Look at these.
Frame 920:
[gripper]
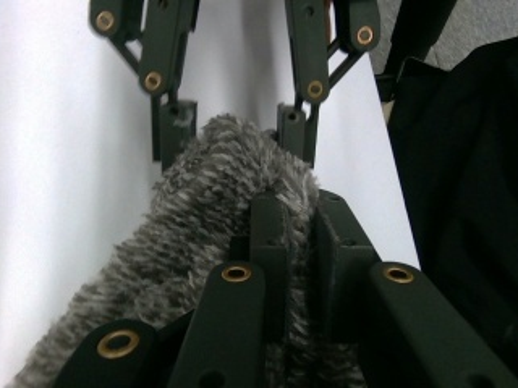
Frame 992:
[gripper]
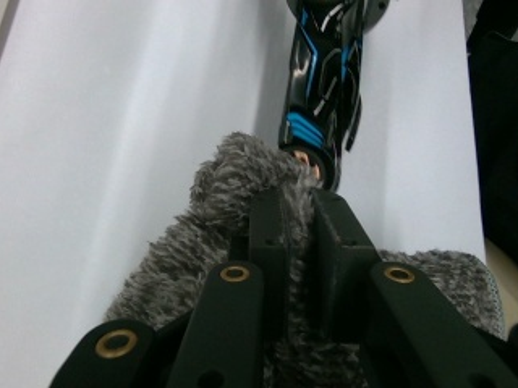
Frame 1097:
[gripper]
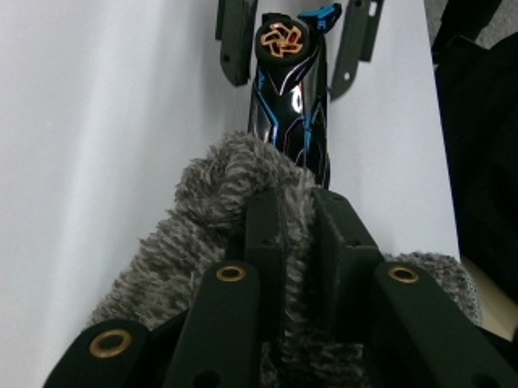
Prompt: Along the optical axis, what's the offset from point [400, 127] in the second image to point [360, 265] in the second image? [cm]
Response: Approx. -13.0 cm

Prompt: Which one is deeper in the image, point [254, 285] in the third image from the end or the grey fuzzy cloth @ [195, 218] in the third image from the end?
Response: The grey fuzzy cloth @ [195, 218] in the third image from the end

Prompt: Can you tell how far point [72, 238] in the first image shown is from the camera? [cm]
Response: Approx. 17.5 cm

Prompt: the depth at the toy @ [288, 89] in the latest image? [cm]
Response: Approx. 11.9 cm

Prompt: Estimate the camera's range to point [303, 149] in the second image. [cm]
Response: Approx. 12.1 cm

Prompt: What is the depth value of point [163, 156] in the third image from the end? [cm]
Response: Approx. 11.2 cm

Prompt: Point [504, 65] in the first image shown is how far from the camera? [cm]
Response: Approx. 30.5 cm

